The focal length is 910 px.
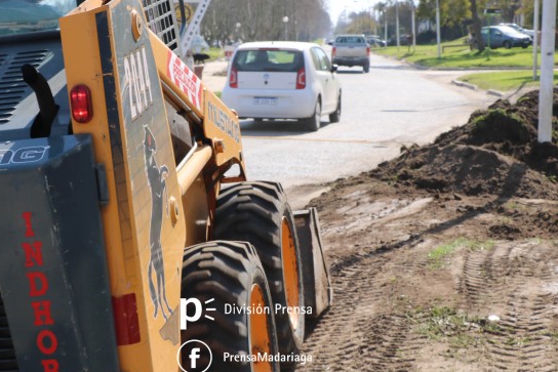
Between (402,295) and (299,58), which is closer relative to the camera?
(402,295)

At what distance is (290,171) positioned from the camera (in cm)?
1337

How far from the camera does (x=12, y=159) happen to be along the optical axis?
9.70 feet

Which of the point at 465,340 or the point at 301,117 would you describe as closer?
the point at 465,340

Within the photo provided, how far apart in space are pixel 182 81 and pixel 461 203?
5.99 m

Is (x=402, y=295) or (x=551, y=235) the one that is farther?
(x=551, y=235)

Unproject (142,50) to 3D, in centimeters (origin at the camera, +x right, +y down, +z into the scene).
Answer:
(-53, -52, 348)

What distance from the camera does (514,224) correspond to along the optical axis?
877 centimetres

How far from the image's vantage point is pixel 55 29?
417 centimetres

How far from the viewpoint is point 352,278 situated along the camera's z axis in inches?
290

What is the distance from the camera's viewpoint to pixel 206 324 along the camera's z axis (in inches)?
148

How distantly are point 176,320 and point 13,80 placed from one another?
3.89 feet

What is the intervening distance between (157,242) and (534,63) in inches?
1191

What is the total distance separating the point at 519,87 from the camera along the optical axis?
28770 millimetres

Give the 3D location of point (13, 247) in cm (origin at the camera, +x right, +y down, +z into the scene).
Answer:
(-87, 20, 296)

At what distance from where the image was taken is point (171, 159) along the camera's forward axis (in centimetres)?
378

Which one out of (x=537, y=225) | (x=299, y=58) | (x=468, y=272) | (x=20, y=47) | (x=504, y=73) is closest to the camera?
(x=20, y=47)

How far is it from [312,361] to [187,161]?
1721 mm

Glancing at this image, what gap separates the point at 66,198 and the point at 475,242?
230 inches

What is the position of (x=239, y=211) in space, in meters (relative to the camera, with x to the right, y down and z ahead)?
(-0.22, 0.14, 5.00)

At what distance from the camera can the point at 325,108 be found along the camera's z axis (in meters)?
19.5

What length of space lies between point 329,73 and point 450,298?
13828mm

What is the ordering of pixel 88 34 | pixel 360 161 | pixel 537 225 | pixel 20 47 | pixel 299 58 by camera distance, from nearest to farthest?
pixel 88 34
pixel 20 47
pixel 537 225
pixel 360 161
pixel 299 58
